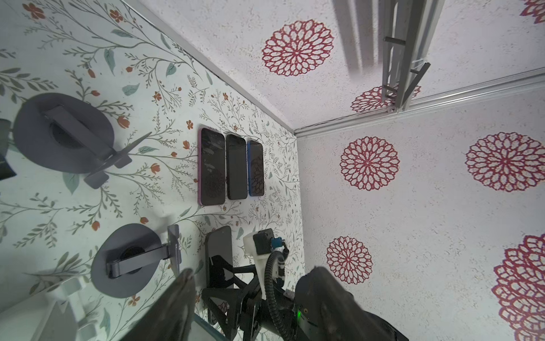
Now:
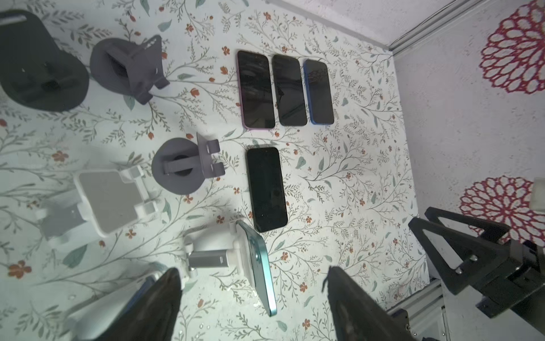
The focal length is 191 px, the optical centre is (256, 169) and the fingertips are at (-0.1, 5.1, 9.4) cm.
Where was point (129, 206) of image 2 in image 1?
out of view
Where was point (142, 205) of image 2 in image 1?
[78, 332]
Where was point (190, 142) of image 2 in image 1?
[145, 228]
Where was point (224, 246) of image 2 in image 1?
out of view
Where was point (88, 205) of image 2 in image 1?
out of view
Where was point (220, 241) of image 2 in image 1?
out of view
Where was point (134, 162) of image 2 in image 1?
[67, 267]
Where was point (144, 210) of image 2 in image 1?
[81, 338]
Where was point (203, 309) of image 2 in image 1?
out of view
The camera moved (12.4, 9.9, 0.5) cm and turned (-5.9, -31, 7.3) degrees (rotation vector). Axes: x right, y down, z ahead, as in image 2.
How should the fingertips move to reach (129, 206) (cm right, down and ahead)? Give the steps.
Same point in image 1: out of view, so can't triangulate
Depth ≈ 23.4 cm
Right of the camera ≈ -15.5 cm
Down from the camera ≈ 4.3 cm
From the fingertips = (right, down, depth) − fingertips = (-15.5, 4.3, 23.4) − (-0.1, 5.1, 9.4) = (-15.4, -0.8, 14.0) cm
Between the fingers? no
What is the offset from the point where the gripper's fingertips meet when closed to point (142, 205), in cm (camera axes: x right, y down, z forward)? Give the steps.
Same point in image 1: (78, 332)
Lens distortion: small
Without the rotation = (78, 332) rotated by (5.9, 31, -7.3) degrees = (234, 279)
Disparity in x = 234 − 142 = 92 px
Pixels from centre = 234 − 256 = -22 px
Depth = (focal length × move right − pixels from centre × move ahead) / disparity = (191 × 12.4 − (-22) × 0.5) / 92 = (2368.4 − (-11)) / 92 = 2379.4 / 92 = 25.9 cm
Right of the camera ≈ -15.3 cm
Down from the camera ≈ 4.6 cm
From the fingertips = (right, down, depth) − fingertips = (-15.3, 4.6, 25.9) − (-0.1, 5.1, 9.4) = (-15.2, -0.5, 16.5) cm
Between the fingers? no
